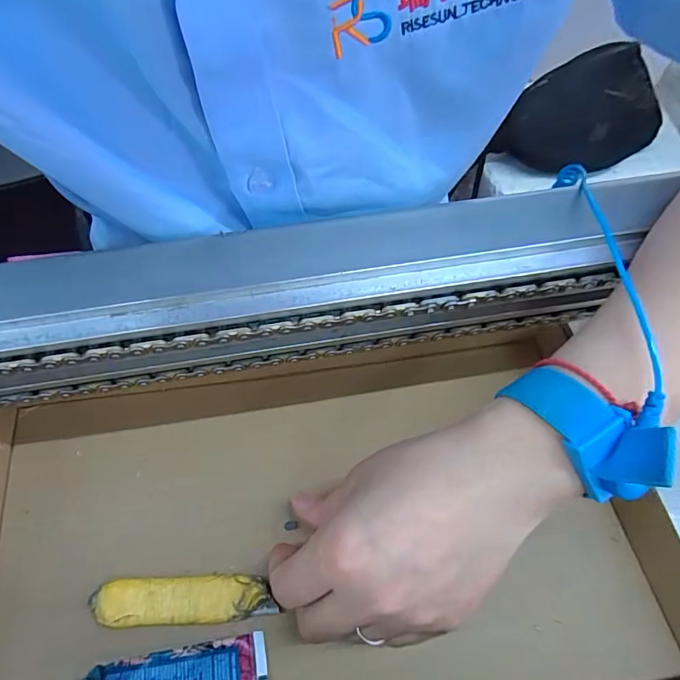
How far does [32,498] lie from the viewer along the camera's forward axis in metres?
0.24

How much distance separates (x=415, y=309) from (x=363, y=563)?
0.11m

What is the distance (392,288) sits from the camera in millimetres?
205

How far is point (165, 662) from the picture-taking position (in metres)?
0.20

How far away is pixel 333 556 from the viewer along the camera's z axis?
170 mm

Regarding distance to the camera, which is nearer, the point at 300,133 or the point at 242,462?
the point at 300,133

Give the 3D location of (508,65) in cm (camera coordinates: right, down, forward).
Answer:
(6.3, -10.3, 18.7)

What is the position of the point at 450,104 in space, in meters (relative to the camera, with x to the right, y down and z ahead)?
(0.044, -0.097, 0.200)

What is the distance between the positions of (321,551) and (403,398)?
140 millimetres

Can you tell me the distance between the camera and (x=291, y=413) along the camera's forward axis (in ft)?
0.92

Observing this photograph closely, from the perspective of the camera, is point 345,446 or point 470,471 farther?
point 345,446

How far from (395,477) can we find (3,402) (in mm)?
189

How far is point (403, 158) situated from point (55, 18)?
0.14m

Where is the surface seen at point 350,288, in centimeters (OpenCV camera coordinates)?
(0.3, -2.2, 20.2)

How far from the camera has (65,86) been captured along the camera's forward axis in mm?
162

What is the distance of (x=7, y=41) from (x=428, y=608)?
25.3 centimetres

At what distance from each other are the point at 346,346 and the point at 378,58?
0.12 metres

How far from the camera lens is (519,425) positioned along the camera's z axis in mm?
176

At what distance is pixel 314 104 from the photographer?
0.19 meters

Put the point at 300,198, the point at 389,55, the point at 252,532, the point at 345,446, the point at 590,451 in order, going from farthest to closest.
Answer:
1. the point at 345,446
2. the point at 252,532
3. the point at 300,198
4. the point at 389,55
5. the point at 590,451

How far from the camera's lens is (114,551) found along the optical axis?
23.2cm

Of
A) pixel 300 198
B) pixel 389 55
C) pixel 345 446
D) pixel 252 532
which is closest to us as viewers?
pixel 389 55

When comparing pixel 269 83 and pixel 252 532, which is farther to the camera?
pixel 252 532
